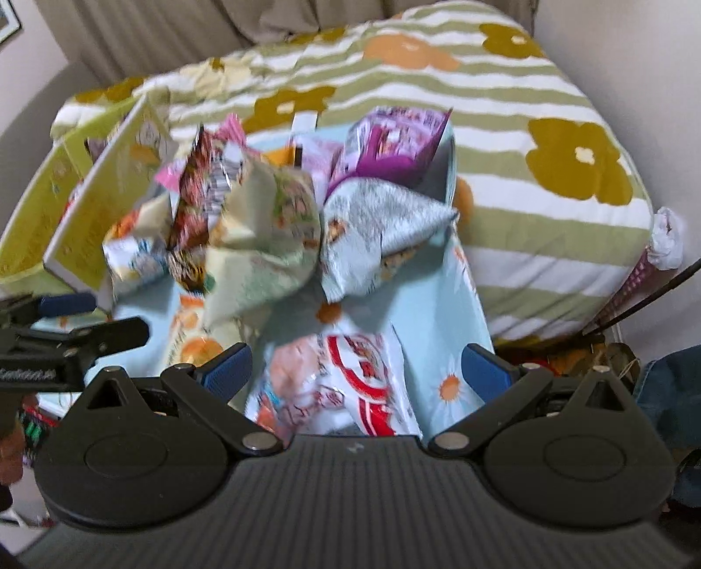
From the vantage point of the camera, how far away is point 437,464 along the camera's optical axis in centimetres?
5.1

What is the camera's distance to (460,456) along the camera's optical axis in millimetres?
53

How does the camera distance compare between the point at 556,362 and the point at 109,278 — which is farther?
the point at 556,362

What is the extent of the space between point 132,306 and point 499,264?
1.811 ft

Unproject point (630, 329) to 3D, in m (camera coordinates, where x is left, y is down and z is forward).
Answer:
(-0.815, 0.171, 0.699)

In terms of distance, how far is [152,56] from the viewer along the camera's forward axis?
43.76 inches

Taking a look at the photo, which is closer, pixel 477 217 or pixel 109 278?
pixel 109 278

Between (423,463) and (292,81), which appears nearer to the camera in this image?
(423,463)

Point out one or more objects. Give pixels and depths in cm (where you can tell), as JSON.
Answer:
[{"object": "light blue daisy cloth", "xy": [438, 307], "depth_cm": 25.3}, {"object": "red-and-white packet", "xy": [346, 385]}]

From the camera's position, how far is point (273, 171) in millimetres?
183

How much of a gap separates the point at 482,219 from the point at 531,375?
47.3 centimetres

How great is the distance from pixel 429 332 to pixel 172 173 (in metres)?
0.32

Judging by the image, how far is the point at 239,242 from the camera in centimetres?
19.7

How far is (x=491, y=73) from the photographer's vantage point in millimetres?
701

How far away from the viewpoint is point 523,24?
94.3cm

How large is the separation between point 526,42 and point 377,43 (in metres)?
0.50

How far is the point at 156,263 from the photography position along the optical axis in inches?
11.96

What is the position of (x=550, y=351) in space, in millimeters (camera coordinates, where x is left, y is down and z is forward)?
(-565, 230, 802)
